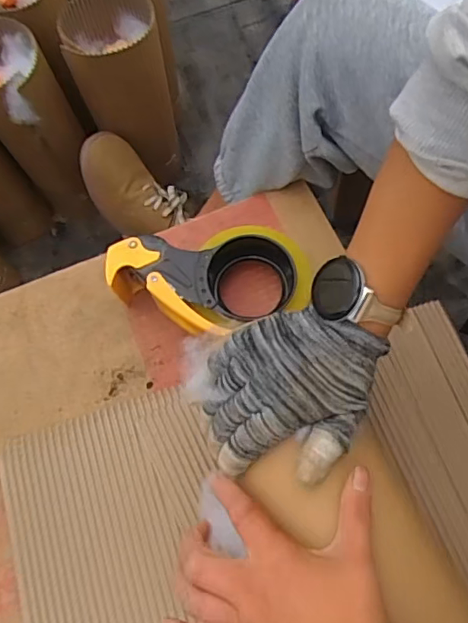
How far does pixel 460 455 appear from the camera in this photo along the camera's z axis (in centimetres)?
45.0

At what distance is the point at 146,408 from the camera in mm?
462

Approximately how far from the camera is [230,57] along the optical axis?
89.2 cm

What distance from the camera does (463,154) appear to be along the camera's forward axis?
11.39 inches

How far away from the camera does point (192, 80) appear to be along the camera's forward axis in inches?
35.77

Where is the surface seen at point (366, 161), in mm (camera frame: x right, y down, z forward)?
(118, -134, 472)

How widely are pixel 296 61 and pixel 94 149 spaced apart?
11.36 inches

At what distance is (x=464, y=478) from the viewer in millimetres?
443

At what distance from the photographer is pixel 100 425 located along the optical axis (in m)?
0.458

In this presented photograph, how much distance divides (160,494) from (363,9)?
40.2 centimetres

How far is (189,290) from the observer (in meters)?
0.455

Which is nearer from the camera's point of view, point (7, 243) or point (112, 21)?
point (112, 21)

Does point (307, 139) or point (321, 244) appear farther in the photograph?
point (321, 244)

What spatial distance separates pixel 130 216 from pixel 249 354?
1.216 feet

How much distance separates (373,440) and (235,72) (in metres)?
0.681

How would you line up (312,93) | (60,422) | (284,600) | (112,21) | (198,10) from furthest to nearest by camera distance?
1. (198,10)
2. (112,21)
3. (60,422)
4. (312,93)
5. (284,600)

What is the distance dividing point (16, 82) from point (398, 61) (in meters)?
0.374

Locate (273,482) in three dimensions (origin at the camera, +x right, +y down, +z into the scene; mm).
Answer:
(26, 109, 350)

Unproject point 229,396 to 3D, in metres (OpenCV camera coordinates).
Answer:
(-0.003, 0.055, 0.355)

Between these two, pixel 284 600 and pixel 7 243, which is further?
pixel 7 243

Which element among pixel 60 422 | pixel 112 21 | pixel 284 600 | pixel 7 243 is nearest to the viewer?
pixel 284 600

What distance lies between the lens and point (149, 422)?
0.450 metres

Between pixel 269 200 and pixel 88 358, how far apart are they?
0.234 meters
